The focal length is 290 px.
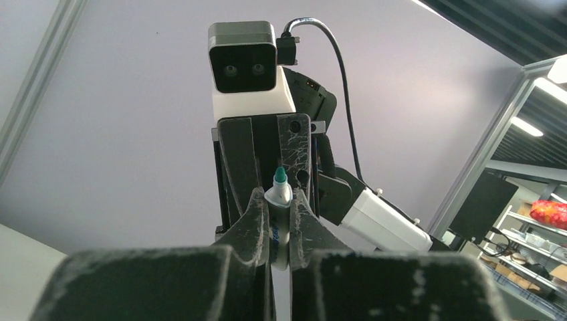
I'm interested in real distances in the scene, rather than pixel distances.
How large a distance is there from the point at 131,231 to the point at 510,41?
3073 mm

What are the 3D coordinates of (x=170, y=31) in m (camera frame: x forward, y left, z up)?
(0.673, 0.269, 0.306)

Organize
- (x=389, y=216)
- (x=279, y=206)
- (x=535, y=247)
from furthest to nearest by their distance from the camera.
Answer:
(x=535, y=247) → (x=389, y=216) → (x=279, y=206)

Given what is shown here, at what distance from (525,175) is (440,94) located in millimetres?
4772

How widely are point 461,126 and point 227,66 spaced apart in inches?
28.78

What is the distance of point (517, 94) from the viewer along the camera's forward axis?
702 millimetres

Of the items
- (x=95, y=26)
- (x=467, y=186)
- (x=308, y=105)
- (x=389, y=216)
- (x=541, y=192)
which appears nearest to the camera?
(x=308, y=105)

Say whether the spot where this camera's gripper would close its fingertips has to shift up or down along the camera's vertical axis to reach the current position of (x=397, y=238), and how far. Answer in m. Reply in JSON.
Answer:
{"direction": "down", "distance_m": 0.083}

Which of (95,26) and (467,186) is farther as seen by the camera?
(467,186)

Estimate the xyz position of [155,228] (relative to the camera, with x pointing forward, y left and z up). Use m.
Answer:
(0.727, 0.329, -0.170)

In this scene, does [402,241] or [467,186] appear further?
[467,186]

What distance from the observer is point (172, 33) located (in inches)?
26.55

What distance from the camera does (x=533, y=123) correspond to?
3.451m

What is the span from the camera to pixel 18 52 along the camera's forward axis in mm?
604

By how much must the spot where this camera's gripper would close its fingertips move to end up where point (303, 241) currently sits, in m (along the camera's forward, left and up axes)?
(-0.068, -0.007, -0.005)

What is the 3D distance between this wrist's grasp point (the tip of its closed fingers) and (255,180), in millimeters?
31

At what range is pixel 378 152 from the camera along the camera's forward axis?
2.375 ft

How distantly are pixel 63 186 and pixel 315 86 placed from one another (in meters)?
0.733

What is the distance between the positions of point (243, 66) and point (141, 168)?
0.628 m

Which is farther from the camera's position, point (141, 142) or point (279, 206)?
point (141, 142)

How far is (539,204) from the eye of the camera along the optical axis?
3683 mm

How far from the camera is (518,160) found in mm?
4481

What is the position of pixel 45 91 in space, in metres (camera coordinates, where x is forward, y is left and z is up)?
(0.672, 0.567, 0.164)

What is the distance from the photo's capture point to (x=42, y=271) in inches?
23.09

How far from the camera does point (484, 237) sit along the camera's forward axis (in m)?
0.857

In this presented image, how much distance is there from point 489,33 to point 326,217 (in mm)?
2943

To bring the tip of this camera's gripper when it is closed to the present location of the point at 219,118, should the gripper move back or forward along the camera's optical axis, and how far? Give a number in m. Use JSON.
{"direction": "forward", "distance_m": 0.047}
